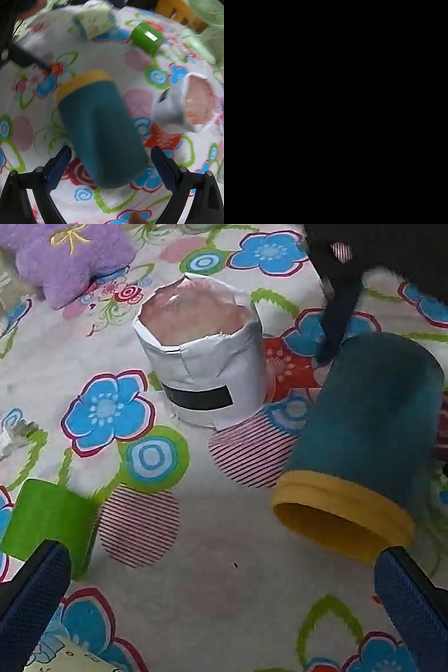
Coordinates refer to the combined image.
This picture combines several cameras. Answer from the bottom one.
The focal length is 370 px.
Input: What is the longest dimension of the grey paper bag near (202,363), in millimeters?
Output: 93 millimeters
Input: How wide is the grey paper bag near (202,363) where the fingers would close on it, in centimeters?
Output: 6.2 centimeters
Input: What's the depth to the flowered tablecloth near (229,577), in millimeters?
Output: 183 millimeters
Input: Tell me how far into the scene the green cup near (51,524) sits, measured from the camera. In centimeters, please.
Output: 17.8 centimeters
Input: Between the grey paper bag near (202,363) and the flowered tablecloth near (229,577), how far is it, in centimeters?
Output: 11.1 centimeters
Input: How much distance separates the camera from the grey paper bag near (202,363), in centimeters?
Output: 18.0 centimeters
